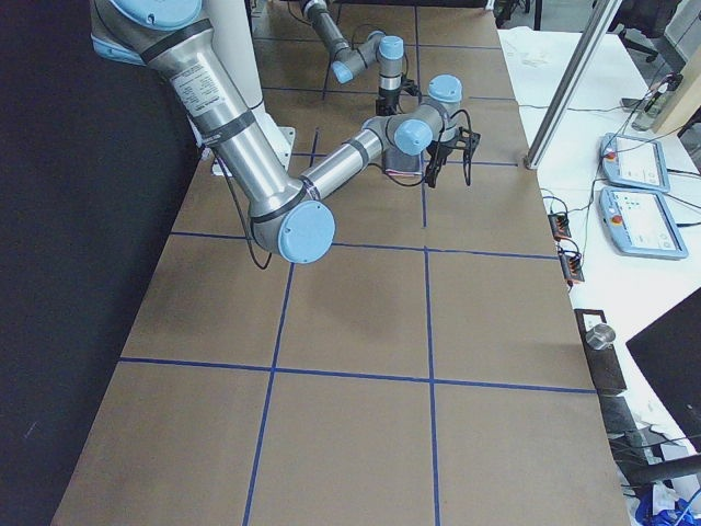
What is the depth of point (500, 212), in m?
1.335
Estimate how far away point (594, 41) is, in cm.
105.2
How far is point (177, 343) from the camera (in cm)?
106.2
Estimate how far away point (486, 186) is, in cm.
139.4
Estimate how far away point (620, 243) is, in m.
1.350
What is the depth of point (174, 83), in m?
0.605
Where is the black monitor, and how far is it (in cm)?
(668, 352), 88.3 cm
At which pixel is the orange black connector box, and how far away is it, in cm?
(559, 221), 138.1 cm
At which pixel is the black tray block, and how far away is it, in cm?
(604, 366), 106.6 cm
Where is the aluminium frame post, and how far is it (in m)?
(598, 20), 1.025 m
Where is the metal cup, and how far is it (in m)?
(598, 336), 1.084 m
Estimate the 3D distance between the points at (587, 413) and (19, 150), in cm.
133.1
